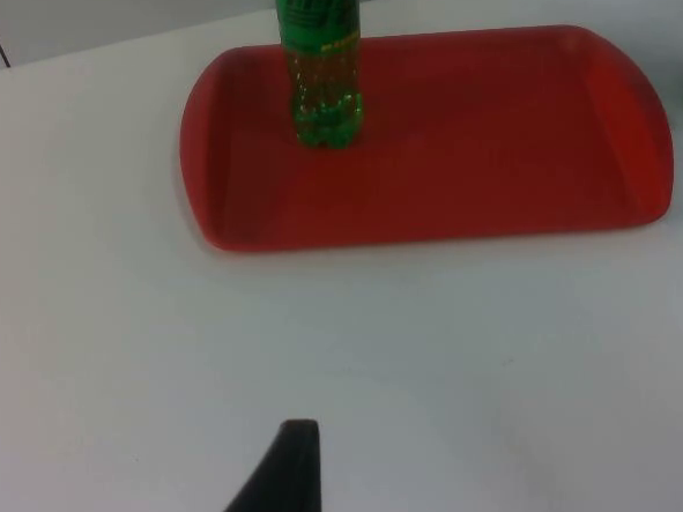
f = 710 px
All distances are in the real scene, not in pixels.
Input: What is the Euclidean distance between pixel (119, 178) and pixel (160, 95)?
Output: 4 inches
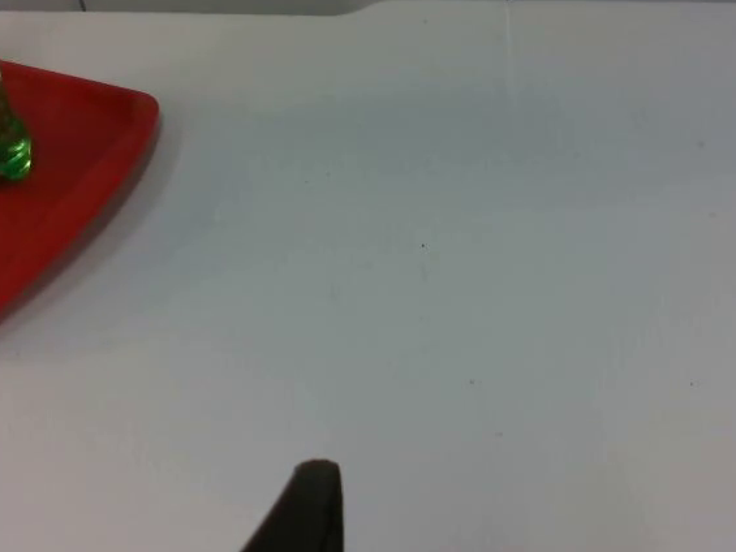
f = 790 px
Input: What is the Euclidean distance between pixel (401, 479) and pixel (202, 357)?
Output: 6 inches
